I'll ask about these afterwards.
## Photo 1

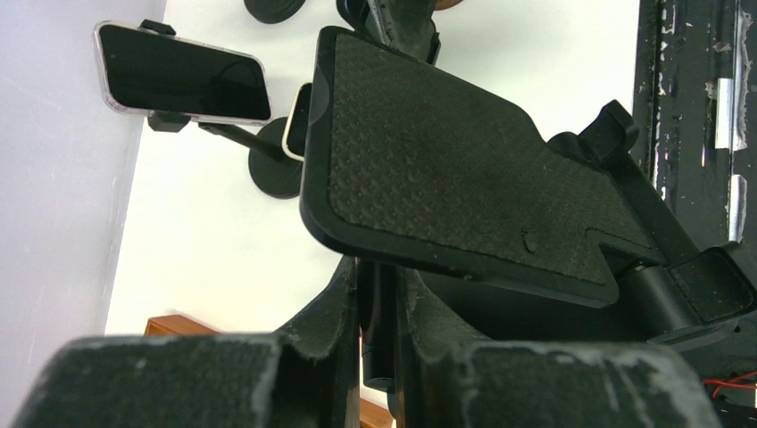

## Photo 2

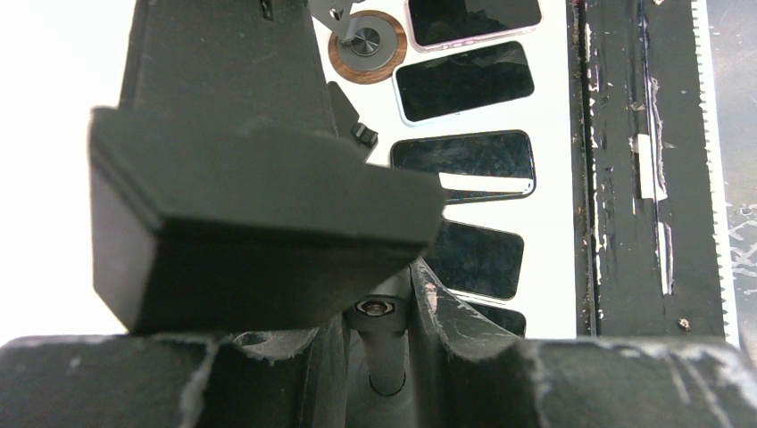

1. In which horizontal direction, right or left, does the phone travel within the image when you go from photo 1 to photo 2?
Right.
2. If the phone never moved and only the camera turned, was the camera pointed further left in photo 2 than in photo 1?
Yes.
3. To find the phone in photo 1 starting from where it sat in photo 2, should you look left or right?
Left.
